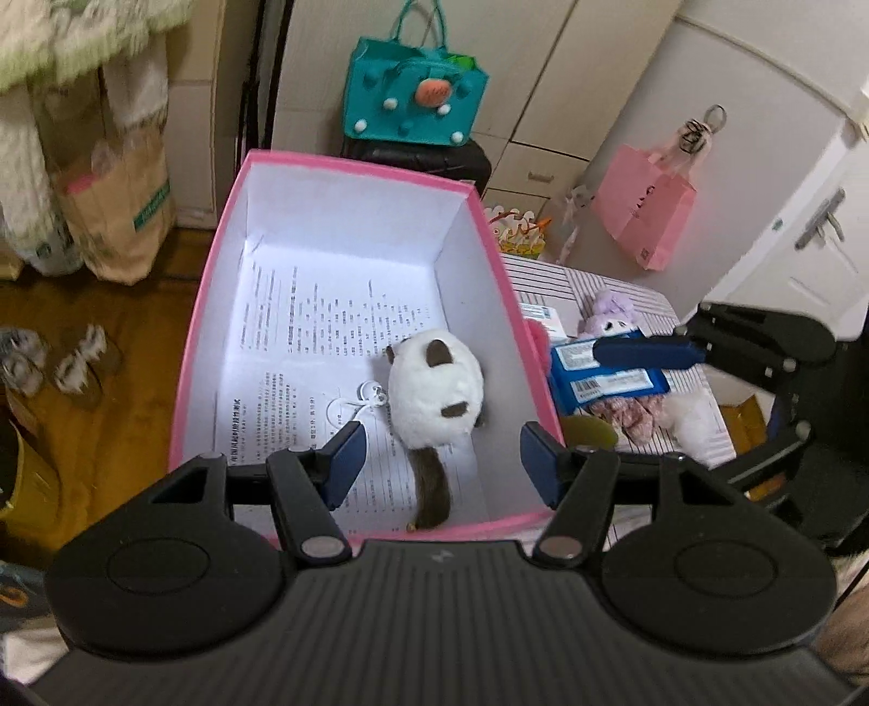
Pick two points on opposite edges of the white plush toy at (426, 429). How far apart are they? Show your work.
Actual span: about 5.7 cm
Edge pixels: (392, 430), (474, 428)
Span in pixels = sqrt((474 - 392)^2 + (430 - 428)^2) = 82 px
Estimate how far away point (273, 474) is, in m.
0.084
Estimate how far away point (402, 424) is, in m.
0.269
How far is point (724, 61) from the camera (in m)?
0.687
